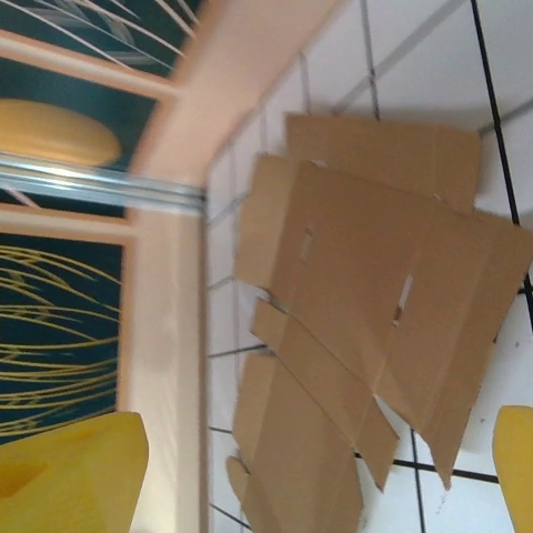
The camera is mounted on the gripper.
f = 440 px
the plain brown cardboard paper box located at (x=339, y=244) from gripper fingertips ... 30 cm.
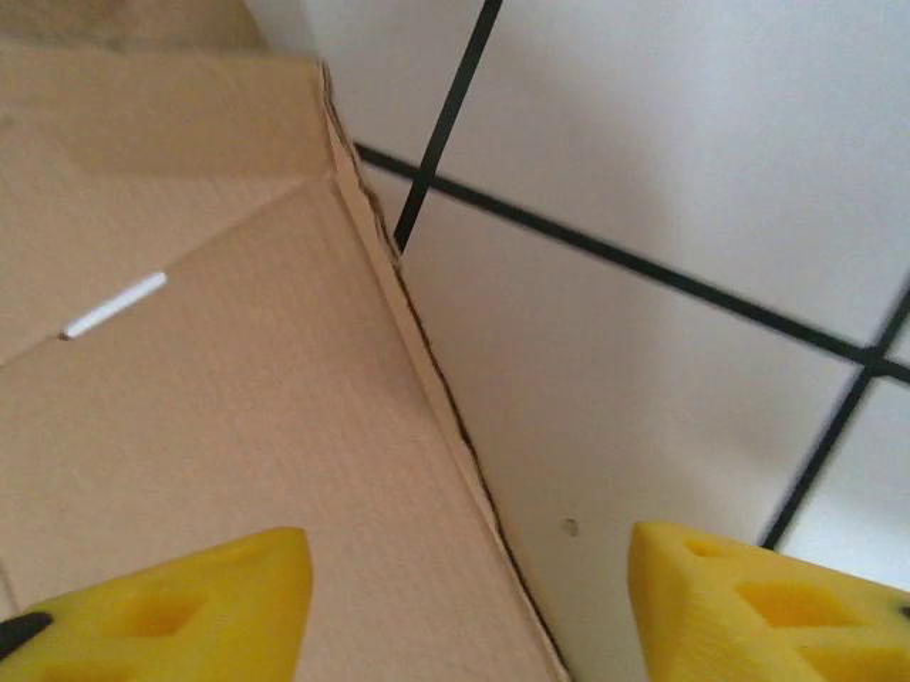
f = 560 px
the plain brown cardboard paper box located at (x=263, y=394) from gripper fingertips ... 7 cm.
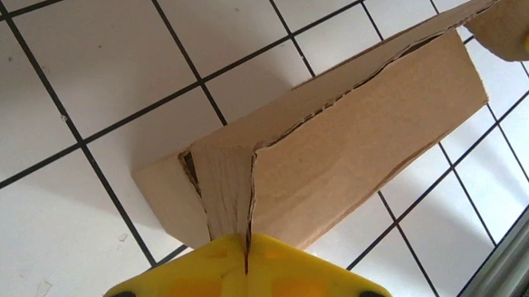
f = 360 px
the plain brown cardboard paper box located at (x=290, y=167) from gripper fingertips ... 4 cm.
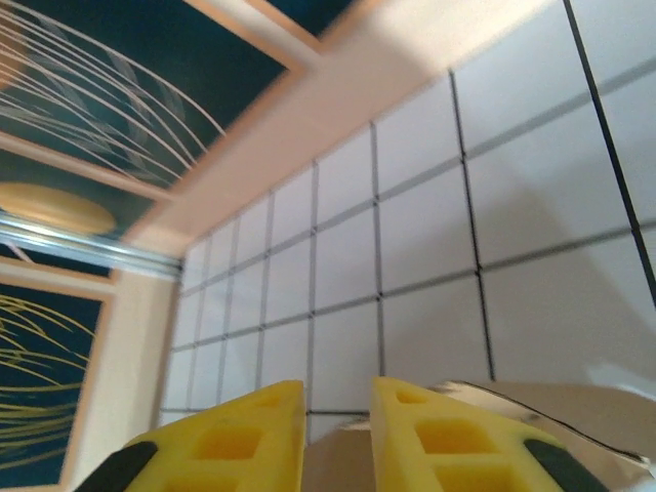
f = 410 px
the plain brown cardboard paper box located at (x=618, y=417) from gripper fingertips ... 20 cm.
